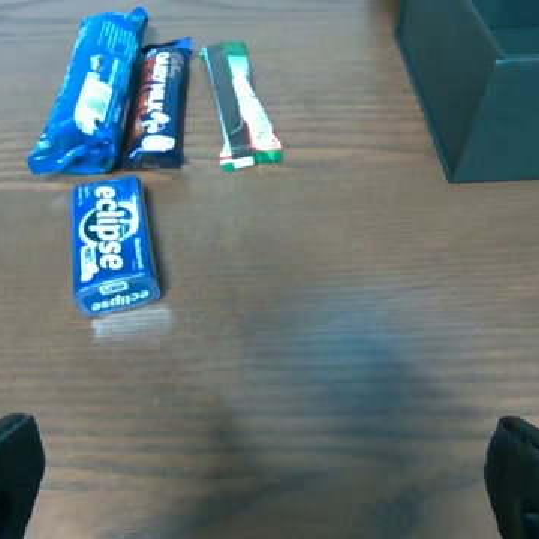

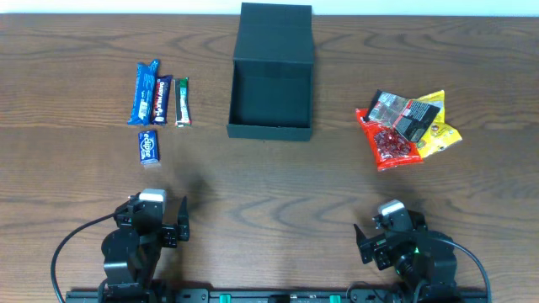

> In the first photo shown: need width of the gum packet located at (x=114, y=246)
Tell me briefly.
In reality, the gum packet located at (x=114, y=246) is 1.5 in wide.
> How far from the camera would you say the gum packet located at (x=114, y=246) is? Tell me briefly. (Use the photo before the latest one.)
Looking through the camera, the gum packet located at (x=114, y=246) is about 9.6 in away.
